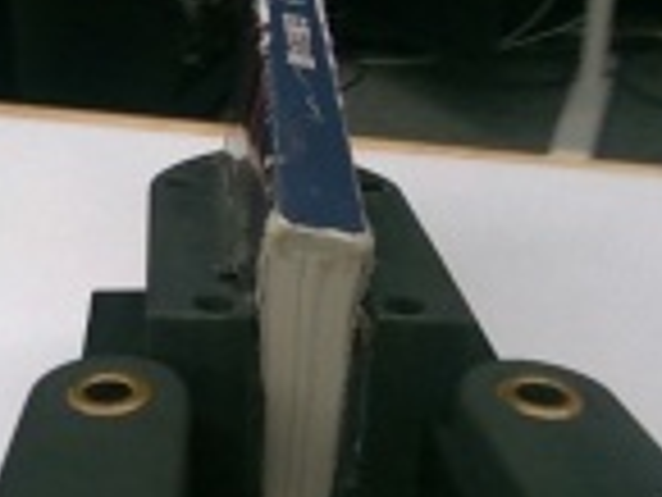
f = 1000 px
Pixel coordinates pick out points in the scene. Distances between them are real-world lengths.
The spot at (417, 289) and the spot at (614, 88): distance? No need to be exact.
192 cm
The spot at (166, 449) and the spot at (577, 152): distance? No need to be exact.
171 cm
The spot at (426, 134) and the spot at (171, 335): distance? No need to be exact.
178 cm
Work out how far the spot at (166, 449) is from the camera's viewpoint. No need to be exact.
7 cm
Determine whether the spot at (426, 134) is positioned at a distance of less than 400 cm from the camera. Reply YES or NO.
YES
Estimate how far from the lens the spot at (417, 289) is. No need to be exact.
8 cm
